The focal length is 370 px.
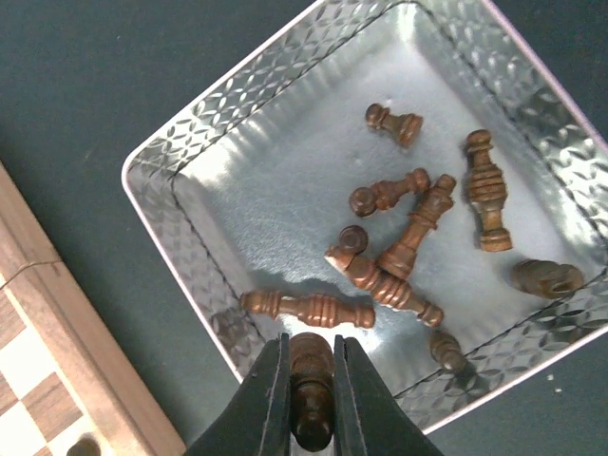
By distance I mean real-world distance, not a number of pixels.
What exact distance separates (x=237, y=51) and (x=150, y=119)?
0.219 feet

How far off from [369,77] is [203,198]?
0.11m

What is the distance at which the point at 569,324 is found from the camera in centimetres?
15.6

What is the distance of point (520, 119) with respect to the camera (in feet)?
0.58

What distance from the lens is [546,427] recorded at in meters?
0.18

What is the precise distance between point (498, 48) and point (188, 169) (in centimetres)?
16.7

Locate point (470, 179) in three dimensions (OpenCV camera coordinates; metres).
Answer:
(0.082, -0.024, 0.178)

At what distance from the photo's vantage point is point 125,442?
0.656 ft

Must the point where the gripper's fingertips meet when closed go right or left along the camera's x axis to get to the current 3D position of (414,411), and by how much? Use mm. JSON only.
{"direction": "right", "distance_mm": 48}

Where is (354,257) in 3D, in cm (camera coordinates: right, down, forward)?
(2.7, 1.4, 18.5)

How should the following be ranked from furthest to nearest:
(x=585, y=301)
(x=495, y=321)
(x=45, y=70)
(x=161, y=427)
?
(x=45, y=70), (x=161, y=427), (x=495, y=321), (x=585, y=301)

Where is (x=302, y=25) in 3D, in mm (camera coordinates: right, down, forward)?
(1, -91, 164)

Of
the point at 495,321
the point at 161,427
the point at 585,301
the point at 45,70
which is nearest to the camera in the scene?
the point at 585,301

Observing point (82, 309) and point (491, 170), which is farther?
point (82, 309)

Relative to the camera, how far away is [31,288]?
0.693ft

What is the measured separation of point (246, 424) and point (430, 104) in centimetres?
18.4

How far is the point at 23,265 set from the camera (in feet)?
0.70

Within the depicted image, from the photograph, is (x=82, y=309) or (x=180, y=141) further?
(x=82, y=309)

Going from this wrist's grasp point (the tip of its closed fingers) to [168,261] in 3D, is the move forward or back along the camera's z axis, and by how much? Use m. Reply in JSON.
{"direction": "forward", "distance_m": 0.072}

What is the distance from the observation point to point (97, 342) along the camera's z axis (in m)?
0.22

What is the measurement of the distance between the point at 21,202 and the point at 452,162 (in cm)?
26.3

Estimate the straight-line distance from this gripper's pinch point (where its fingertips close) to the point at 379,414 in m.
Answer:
0.04

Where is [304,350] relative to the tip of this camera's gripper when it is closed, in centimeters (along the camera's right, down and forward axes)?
(-0.2, 0.2, 1.2)

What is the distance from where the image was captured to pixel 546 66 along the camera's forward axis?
18.4cm

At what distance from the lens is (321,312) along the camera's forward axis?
7.36 inches

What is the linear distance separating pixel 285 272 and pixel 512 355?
0.12 metres

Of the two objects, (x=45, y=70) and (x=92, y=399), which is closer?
(x=92, y=399)
